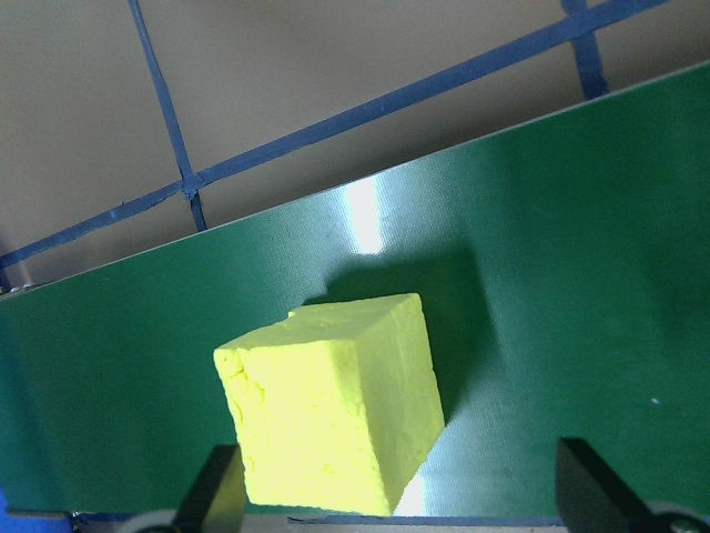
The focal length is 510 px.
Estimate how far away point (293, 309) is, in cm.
23.6
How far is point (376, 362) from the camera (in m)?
0.167
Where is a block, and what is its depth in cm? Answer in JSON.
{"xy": [334, 416], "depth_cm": 16.3}
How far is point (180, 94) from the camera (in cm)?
32.3
